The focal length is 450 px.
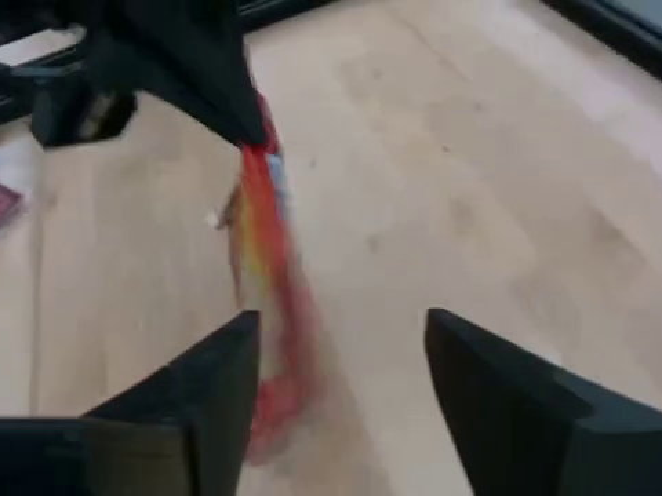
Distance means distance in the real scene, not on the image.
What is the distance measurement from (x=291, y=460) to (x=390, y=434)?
0.05 m

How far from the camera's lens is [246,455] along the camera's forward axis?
0.23 metres

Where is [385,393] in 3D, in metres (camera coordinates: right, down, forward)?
(0.029, 0.079, 0.245)

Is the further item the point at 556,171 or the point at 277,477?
the point at 556,171

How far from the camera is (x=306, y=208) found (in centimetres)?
32.5

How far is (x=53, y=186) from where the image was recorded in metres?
0.38

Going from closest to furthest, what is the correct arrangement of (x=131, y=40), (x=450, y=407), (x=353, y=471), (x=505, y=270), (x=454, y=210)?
1. (x=450, y=407)
2. (x=131, y=40)
3. (x=353, y=471)
4. (x=505, y=270)
5. (x=454, y=210)

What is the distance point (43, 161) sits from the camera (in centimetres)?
40.0

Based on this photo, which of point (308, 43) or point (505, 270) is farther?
point (308, 43)

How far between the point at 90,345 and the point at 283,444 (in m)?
0.15

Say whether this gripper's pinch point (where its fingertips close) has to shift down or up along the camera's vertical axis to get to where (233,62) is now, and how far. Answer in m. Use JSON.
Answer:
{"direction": "up", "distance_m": 0.102}

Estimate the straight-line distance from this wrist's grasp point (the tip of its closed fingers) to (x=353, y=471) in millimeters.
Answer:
149

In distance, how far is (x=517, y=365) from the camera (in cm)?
7.6

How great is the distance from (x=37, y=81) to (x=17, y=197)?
14.6cm

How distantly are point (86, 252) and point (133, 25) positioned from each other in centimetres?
20.6

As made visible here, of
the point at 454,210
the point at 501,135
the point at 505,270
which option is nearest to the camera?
the point at 505,270

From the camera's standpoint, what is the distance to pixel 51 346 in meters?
0.29

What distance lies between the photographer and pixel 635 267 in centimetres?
26.7

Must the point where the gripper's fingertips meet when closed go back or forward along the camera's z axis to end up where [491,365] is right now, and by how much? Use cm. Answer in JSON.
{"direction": "back", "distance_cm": 3.2}

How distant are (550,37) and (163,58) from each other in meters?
0.34

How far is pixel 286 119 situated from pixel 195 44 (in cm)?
20.3

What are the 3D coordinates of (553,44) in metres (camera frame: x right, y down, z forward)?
(0.187, -0.172, 0.388)

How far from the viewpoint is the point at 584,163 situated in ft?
1.03

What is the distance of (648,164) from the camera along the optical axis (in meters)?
0.31

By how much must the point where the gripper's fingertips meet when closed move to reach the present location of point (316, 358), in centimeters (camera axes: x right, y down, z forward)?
(-1.2, 4.6, 15.1)

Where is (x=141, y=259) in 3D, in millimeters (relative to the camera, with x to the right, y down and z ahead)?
(-140, 9, 319)

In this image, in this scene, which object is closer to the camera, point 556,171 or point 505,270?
point 505,270
